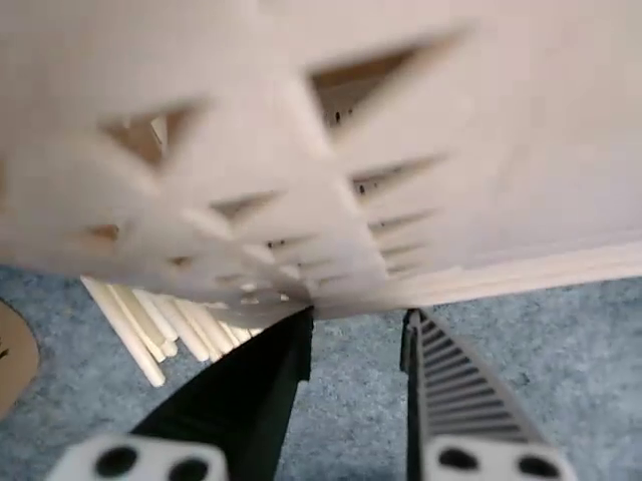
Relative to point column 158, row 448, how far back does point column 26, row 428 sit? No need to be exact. 0.11 metres
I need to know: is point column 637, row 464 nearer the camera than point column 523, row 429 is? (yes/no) no
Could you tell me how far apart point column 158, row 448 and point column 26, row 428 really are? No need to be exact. 0.15 metres
